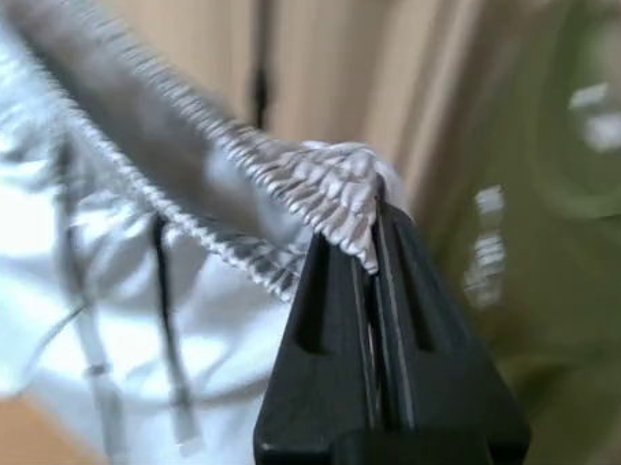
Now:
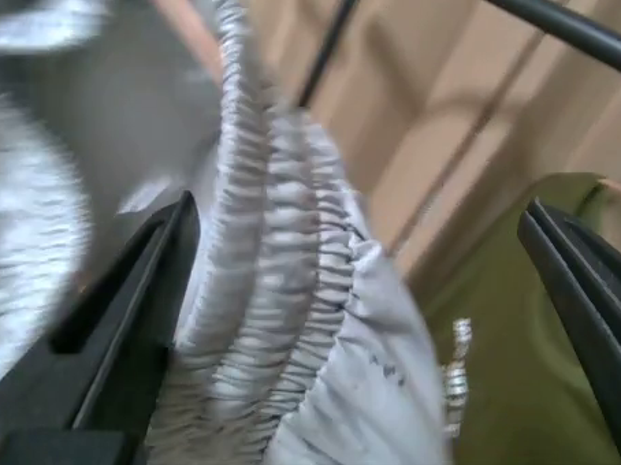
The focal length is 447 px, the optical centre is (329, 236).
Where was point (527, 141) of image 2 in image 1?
out of view
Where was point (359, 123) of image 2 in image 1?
[336, 18]
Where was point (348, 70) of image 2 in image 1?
out of view
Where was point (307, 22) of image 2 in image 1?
out of view
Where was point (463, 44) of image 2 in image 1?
out of view
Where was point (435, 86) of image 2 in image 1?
out of view
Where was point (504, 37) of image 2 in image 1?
out of view
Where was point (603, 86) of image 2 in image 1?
out of view
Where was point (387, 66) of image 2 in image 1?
out of view
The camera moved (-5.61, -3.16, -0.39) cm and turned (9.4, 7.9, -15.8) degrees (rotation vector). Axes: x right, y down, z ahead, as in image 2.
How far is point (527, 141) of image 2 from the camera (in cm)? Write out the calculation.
Match in image 1: out of view, so can't triangulate
Depth by eye ≈ 55.1 cm
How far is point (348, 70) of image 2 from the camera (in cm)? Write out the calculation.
Match in image 1: out of view, so can't triangulate
Depth by eye ≈ 65.7 cm
